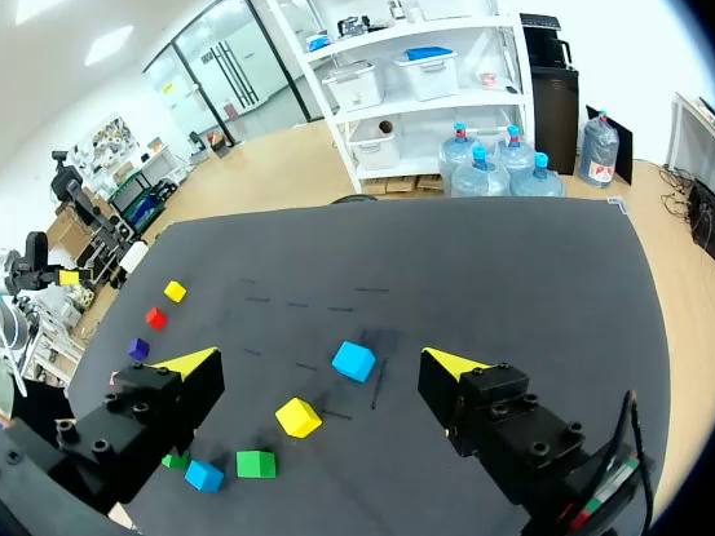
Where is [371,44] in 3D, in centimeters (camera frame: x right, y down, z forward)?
(13.2, -140.5, 129.9)

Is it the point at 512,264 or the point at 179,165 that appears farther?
the point at 179,165

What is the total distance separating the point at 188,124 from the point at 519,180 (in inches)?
185.24

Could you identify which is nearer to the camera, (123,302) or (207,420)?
(207,420)

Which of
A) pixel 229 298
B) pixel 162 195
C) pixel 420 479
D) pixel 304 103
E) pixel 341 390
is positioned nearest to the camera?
pixel 420 479

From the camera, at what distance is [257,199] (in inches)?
92.28

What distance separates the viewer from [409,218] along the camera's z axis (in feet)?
1.363

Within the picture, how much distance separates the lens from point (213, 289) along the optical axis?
455 millimetres

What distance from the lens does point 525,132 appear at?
1066mm

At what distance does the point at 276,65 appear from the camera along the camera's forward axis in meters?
2.610

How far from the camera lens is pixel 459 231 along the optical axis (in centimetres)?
36.7

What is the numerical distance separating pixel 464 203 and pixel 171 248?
736 millimetres

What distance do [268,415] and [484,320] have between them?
0.266 meters

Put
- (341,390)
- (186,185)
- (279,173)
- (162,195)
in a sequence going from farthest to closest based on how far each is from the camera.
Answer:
(186,185)
(162,195)
(279,173)
(341,390)

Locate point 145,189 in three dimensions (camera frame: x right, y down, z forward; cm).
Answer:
(-327.4, -121.6, 318.4)

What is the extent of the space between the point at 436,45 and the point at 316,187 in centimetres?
144.1

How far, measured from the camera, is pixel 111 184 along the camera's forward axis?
2706 mm

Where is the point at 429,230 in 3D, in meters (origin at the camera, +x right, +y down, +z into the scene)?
(0.106, -0.054, 0.386)

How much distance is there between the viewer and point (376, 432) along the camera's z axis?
23.4 centimetres

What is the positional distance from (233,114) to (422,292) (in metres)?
4.158

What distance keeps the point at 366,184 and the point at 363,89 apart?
2.231 ft

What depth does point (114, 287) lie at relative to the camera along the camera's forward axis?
2241mm
